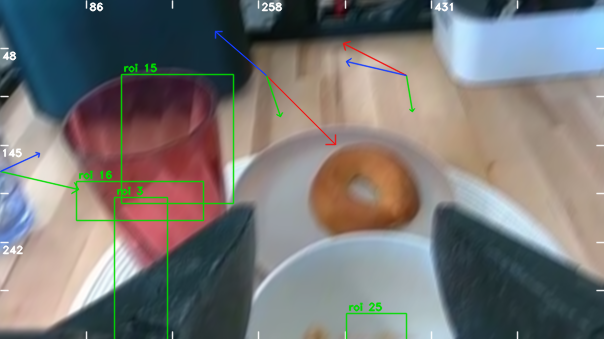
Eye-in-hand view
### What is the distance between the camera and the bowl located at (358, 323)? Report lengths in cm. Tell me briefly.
About 33.3cm.

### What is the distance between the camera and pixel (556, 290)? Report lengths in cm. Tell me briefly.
Approximately 7.0cm.

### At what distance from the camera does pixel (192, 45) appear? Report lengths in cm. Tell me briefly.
Somewhere near 52.9cm.

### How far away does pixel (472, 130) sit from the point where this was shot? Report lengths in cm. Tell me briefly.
Around 51.5cm.

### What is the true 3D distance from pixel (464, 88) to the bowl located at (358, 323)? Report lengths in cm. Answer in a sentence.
My estimate is 33.4cm.

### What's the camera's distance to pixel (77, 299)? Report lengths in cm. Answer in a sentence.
It's roughly 39.5cm from the lens.

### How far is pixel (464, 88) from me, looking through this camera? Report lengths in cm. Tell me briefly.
Roughly 57.0cm from the viewpoint.

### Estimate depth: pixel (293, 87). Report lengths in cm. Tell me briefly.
Around 60.2cm.

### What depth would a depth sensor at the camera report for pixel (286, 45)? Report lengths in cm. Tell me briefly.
Approximately 67.8cm.

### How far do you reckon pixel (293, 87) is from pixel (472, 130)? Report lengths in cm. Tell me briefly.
About 20.8cm apart.

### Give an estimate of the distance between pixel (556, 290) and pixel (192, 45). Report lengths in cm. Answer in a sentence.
The distance is about 50.4cm.

